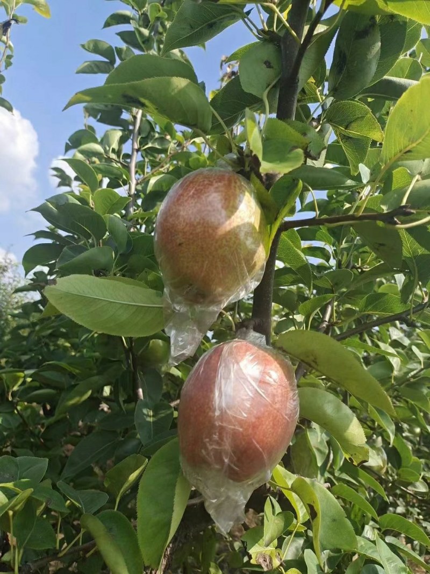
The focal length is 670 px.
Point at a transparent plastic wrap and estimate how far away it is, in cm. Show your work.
Position in the image: (236, 423)
Edges: (219, 527), (251, 342)
Apparent size = √((251 − 219)² + (527 − 342)²) = 188 px
Physical size ≈ 12.9 cm
Depth = focal length × physical size ÷ apparent size = 670 × 12.9 ÷ 188 = 46.0 cm
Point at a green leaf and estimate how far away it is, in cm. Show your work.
Position in the image: (154, 100)
Edges: (75, 94), (209, 106)
Apparent size = √((209 − 75)² + (106 − 94)²) = 135 px
Physical size ≈ 9.6 cm
Depth = focal length × physical size ÷ apparent size = 670 × 9.6 ÷ 135 = 47.6 cm
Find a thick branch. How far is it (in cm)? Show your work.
Position in the image: (349, 219)
Edges: (279, 226), (414, 212)
Apparent size = √((414 − 279)² + (226 − 212)²) = 136 px
Physical size ≈ 9.9 cm
Depth = focal length × physical size ÷ apparent size = 670 × 9.9 ÷ 136 = 48.8 cm
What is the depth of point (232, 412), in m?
0.45
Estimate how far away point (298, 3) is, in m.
0.53
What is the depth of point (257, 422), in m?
0.45
